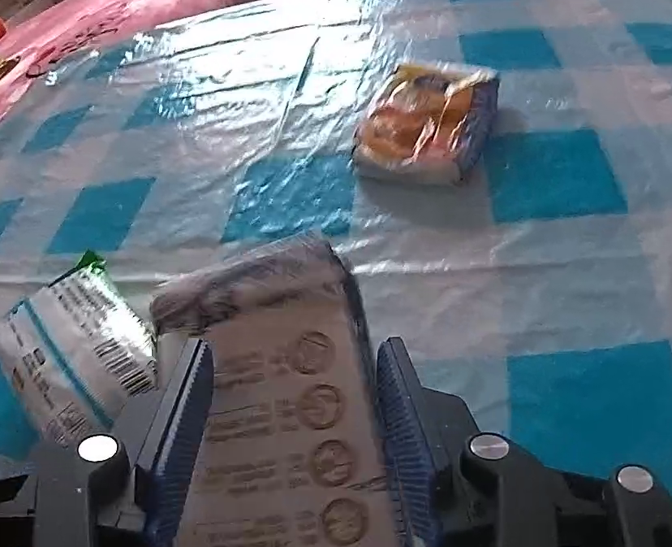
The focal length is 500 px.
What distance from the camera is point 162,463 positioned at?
0.258 feet

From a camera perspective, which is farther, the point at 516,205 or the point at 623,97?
the point at 623,97

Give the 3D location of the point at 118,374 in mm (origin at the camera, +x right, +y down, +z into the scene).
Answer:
(-67, 33, 145)

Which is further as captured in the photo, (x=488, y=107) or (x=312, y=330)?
(x=488, y=107)

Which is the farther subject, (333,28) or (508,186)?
(333,28)

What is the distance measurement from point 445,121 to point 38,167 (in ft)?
0.93

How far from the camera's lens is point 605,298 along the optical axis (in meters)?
0.15

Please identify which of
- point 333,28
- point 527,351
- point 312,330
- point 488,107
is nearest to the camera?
point 312,330

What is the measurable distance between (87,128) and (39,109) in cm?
11.5

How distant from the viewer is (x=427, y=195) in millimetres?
203

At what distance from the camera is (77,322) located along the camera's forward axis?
0.16 m

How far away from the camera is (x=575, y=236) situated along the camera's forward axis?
0.566 ft

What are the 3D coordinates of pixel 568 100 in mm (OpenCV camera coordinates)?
(118, -84, 222)

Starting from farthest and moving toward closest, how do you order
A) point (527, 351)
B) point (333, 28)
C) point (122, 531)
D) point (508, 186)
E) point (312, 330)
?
point (333, 28) → point (508, 186) → point (527, 351) → point (312, 330) → point (122, 531)

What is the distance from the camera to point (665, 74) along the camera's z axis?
0.718 ft

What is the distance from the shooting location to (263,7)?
1.306 feet

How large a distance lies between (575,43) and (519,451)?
26.7 centimetres

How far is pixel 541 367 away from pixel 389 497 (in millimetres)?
71

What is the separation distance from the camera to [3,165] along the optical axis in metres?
0.33

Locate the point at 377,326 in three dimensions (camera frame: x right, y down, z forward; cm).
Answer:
(1.4, 1.8, 17.0)

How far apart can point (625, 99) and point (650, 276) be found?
0.11 metres

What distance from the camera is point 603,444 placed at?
0.12 metres

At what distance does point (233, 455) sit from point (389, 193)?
134mm
